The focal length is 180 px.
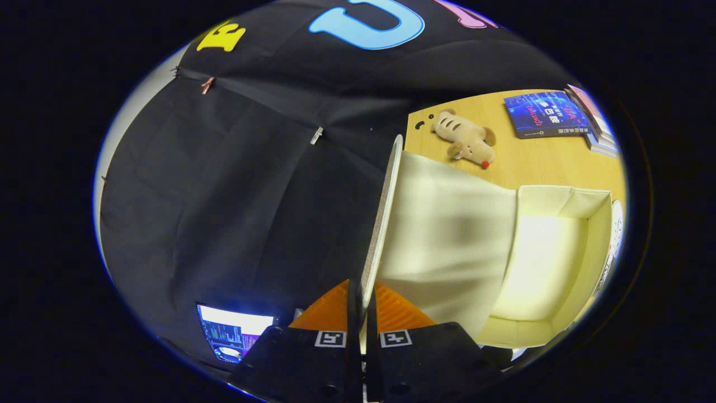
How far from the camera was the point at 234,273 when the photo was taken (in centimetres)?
57.7

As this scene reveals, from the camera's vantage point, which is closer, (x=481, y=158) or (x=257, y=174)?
(x=481, y=158)

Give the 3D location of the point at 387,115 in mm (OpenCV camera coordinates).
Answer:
(113, -504, 752)

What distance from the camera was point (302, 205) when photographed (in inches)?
29.82

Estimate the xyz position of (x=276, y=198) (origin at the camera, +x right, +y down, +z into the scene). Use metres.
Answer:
(-0.357, -0.046, 0.694)

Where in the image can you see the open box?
(598, 224)

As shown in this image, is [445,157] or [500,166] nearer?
[500,166]

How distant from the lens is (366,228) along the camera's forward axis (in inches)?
36.81

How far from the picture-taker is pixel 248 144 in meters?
0.610

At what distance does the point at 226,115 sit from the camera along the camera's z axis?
0.526 metres

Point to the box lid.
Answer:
[382, 222]

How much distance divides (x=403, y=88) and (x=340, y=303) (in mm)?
795

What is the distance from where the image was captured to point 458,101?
505 millimetres

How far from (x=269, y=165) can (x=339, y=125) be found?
0.387 metres

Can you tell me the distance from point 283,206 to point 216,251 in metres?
0.368

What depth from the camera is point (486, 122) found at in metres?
0.409

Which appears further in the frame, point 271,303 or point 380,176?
point 380,176

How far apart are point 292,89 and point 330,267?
959 millimetres

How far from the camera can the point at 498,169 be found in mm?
367
